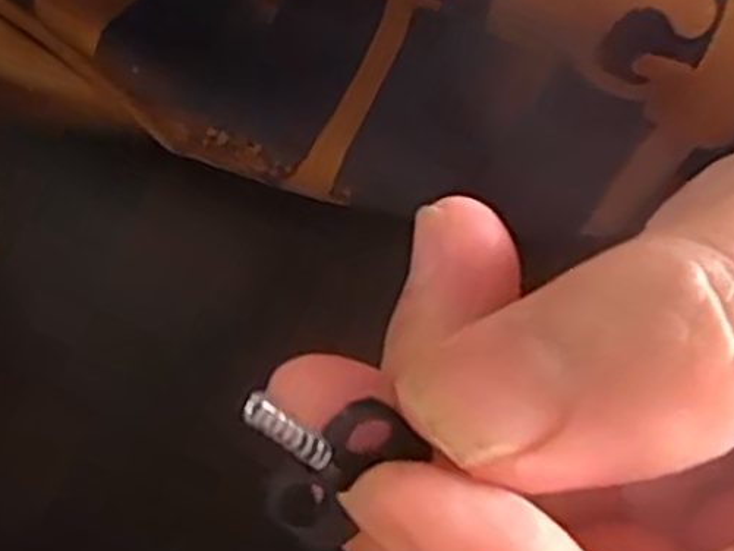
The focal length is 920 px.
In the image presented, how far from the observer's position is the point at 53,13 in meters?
0.189

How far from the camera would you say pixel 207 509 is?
0.174 m

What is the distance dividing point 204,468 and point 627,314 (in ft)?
0.342

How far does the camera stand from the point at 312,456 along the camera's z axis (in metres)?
0.098

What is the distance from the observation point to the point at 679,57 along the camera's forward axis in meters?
0.165

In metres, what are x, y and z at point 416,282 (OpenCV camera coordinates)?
(0.006, 0.001, 0.131)

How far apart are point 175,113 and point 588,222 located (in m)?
0.083

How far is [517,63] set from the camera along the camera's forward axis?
0.185m

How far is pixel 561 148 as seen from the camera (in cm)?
18.9

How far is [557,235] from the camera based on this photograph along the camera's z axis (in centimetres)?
19.7

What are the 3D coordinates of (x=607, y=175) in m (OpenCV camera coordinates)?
(0.043, -0.017, 0.187)

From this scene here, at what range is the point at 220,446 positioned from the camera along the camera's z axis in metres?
0.180

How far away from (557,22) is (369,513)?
0.331 ft

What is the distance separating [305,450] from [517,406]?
0.022m

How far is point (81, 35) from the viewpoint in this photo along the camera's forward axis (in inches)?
7.53

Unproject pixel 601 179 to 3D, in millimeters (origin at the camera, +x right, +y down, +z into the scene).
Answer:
(42, -17, 188)
